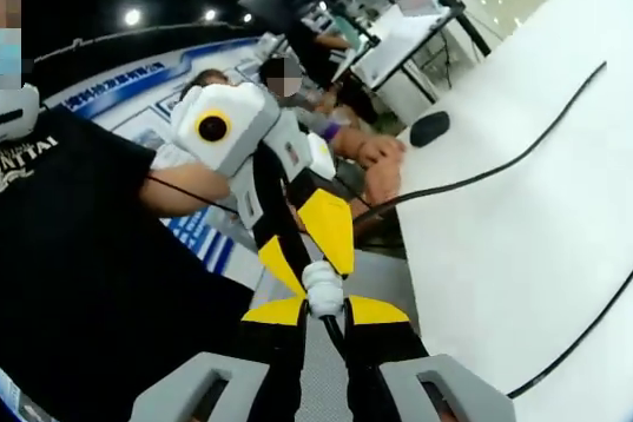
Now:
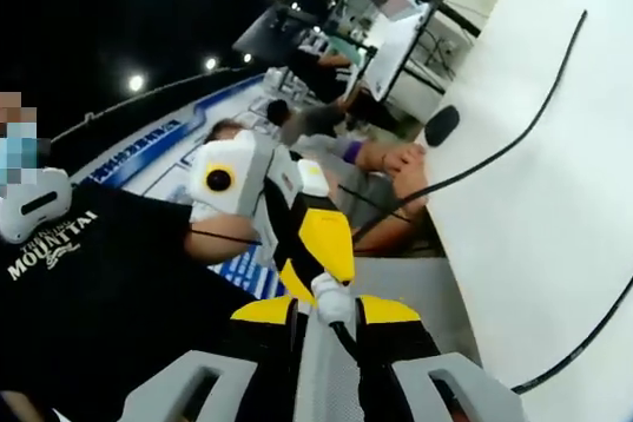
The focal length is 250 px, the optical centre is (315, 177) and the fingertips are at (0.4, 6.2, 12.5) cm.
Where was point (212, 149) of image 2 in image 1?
[215, 93]
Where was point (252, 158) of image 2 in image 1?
[256, 115]
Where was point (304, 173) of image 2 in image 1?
[314, 149]
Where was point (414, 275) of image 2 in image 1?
[373, 270]
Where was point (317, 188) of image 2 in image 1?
[325, 168]
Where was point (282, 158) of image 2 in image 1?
[288, 125]
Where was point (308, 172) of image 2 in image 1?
[317, 149]
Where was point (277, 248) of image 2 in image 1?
[260, 220]
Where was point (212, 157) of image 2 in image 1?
[213, 102]
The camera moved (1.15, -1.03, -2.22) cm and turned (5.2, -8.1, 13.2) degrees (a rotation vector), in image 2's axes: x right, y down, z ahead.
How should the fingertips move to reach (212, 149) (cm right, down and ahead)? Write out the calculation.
In image 1: (215, 93)
Lens distortion: too large to triangulate
Depth ≈ 18.7 cm
Right of the camera ≈ -8.2 cm
Down from the camera ≈ -2.3 cm
From the fingertips = (right, down, depth) - fingertips = (-8.2, -2.3, 18.7) - (0.4, 6.2, 12.5) = (-8.6, -8.5, 6.2) cm
Is that point where the fingertips would close? no
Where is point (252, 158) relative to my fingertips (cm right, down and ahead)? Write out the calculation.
In image 1: (256, 115)
Lens distortion: too large to triangulate
Depth ≈ 19.6 cm
Right of the camera = (x - centre x) * depth / focal length = (252 - 315) * 19.6 / 250 = -4.9 cm
Down from the camera = (y - centre y) * depth / focal length = (158 - 177) * 19.6 / 250 = -1.5 cm
From the fingertips = (right, down, depth) - fingertips = (-4.9, -1.5, 19.6) - (0.4, 6.2, 12.5) = (-5.3, -7.7, 7.1) cm
Is that point where the fingertips would close? no
